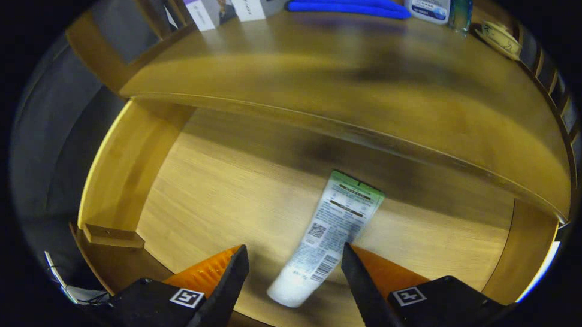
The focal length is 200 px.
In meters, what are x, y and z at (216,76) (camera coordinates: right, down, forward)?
(-0.053, -0.071, 0.119)

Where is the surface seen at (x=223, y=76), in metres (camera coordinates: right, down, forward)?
(-0.047, -0.069, 0.117)

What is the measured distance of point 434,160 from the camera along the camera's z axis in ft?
0.247

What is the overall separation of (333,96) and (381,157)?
13.3 cm

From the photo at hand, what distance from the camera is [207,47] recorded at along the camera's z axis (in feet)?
0.487

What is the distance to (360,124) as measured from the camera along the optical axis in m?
0.083

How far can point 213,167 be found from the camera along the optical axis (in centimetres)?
22.5

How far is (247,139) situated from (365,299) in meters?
0.217

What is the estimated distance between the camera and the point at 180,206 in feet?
0.692

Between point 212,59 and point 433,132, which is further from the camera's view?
point 212,59

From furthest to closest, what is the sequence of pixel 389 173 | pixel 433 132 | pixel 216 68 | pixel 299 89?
pixel 389 173
pixel 216 68
pixel 299 89
pixel 433 132

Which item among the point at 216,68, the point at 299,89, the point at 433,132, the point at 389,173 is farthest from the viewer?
the point at 389,173

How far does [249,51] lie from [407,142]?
13.2cm

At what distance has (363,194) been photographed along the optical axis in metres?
0.179

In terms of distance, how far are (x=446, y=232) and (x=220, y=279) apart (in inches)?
8.53

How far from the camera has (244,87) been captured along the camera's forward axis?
108mm

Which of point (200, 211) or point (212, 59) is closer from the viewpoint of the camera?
point (212, 59)

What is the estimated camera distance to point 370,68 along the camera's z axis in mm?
99

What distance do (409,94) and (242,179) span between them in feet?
0.600

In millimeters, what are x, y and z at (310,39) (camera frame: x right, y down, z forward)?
(14, -111, 123)

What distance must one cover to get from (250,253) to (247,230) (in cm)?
2.8

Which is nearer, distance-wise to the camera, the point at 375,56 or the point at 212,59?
the point at 375,56

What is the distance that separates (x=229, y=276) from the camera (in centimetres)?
9.7
